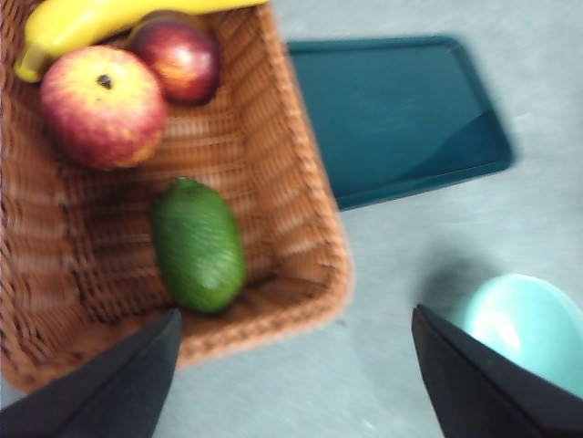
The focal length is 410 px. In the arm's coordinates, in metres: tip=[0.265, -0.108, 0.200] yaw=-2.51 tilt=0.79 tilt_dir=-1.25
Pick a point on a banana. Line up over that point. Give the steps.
Banana: at (82, 19)
Spot straight below the gripper: (236, 351)
Error right in the picture ≈ -0.112 m
Error up in the picture ≈ 0.202 m
Picture right, in the arm's axes = (cos(yaw), sin(yaw)) = (cos(-2.51), sin(-2.51)) = (-0.807, -0.590)
Picture up, in the arm's axes = (-sin(yaw), cos(yaw)) = (0.590, -0.807)
Move = error right × picture right + error up × picture up = -0.112 × (-0.807, -0.590) + 0.202 × (0.590, -0.807) = (0.210, -0.097) m
Target = tip + move = (0.265, -0.108) + (0.210, -0.097) = (0.475, -0.205) m
Length of the move = √(0.210² + (-0.097)²) = 0.231 m
Lined up before the move (within 0.02 m)? 0.231 ≥ 0.02, so no
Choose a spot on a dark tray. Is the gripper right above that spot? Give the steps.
Dark tray: at (392, 115)
Spot straight below the gripper: (236, 351)
Error right in the picture ≈ 0.145 m
Error up in the picture ≈ 0.221 m
Picture right, in the arm's axes = (cos(yaw), sin(yaw)) = (cos(-2.51), sin(-2.51)) = (-0.807, -0.590)
Picture up, in the arm's axes = (-sin(yaw), cos(yaw)) = (0.590, -0.807)
Move = error right × picture right + error up × picture up = 0.145 × (-0.807, -0.590) + 0.221 × (0.590, -0.807) = (0.013, -0.264) m
Target = tip + move = (0.265, -0.108) + (0.013, -0.264) = (0.278, -0.372) m
Length of the move = √(0.013² + (-0.264)²) = 0.264 m
Lined up (within 0.02 m)? 0.264 ≥ 0.02, so no
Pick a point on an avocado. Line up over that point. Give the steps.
Avocado: at (198, 246)
Spot straight below the gripper: (236, 351)
Error right in the picture ≈ -0.027 m
Error up in the picture ≈ 0.057 m
Picture right, in the arm's axes = (cos(yaw), sin(yaw)) = (cos(-2.51), sin(-2.51)) = (-0.807, -0.590)
Picture up, in the arm's axes = (-sin(yaw), cos(yaw)) = (0.590, -0.807)
Move = error right × picture right + error up × picture up = -0.027 × (-0.807, -0.590) + 0.057 × (0.590, -0.807) = (0.055, -0.030) m
Target = tip + move = (0.265, -0.108) + (0.055, -0.030) = (0.320, -0.138) m
Length of the move = √(0.055² + (-0.030)²) = 0.063 m
Lined up before the move (within 0.02 m)? 0.063 ≥ 0.02, so no
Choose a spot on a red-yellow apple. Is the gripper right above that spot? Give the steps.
Red-yellow apple: at (101, 105)
Spot straight below the gripper: (236, 351)
Error right in the picture ≈ -0.087 m
Error up in the picture ≈ 0.129 m
Picture right, in the arm's axes = (cos(yaw), sin(yaw)) = (cos(-2.51), sin(-2.51)) = (-0.807, -0.590)
Picture up, in the arm's axes = (-sin(yaw), cos(yaw)) = (0.590, -0.807)
Move = error right × picture right + error up × picture up = -0.087 × (-0.807, -0.590) + 0.129 × (0.590, -0.807) = (0.146, -0.053) m
Target = tip + move = (0.265, -0.108) + (0.146, -0.053) = (0.411, -0.161) m
Length of the move = √(0.146² + (-0.053)²) = 0.155 m
Lined up (within 0.02 m)? 0.155 ≥ 0.02, so no
